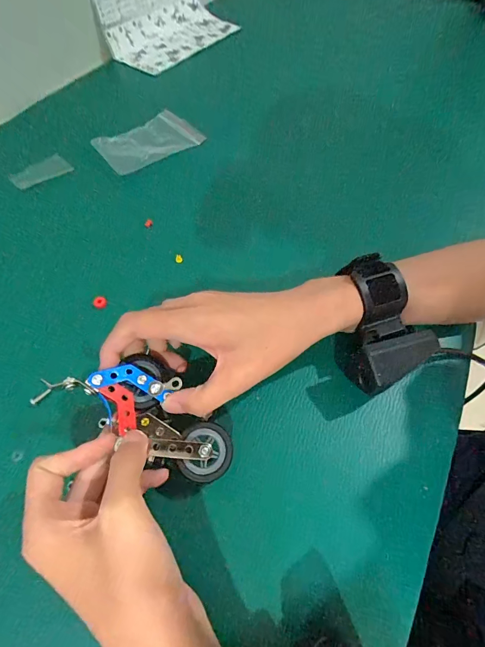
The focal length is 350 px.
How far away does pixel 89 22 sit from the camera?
52.9 centimetres

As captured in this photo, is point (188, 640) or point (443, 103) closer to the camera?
point (188, 640)

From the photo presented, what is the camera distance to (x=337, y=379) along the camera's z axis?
0.276 metres

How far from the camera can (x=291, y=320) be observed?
0.228 metres

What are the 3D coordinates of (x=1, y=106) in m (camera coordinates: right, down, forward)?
(-0.455, -0.409, 0.657)

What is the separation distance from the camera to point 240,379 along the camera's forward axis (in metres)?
0.220

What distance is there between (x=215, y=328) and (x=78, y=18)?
610 mm

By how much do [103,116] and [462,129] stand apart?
729 millimetres

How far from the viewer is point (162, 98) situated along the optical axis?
20.71 inches

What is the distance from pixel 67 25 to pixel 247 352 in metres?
0.644

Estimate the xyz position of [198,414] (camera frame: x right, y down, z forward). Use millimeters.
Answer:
(-27, 56, 217)

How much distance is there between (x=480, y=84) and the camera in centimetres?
63.6

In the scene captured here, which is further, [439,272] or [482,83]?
[482,83]

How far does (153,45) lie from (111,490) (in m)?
0.687

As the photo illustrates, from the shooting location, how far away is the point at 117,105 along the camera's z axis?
1.697 feet

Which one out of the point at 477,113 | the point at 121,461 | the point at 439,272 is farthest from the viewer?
the point at 477,113

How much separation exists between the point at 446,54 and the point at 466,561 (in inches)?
29.89

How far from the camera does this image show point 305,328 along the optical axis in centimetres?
22.8

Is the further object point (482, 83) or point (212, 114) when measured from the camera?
point (482, 83)

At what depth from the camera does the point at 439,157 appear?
808 mm

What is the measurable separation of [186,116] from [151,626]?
602 millimetres

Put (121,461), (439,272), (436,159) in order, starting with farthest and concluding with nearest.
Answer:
(436,159)
(439,272)
(121,461)

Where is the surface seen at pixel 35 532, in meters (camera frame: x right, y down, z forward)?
(-0.099, 0.099, 0.166)
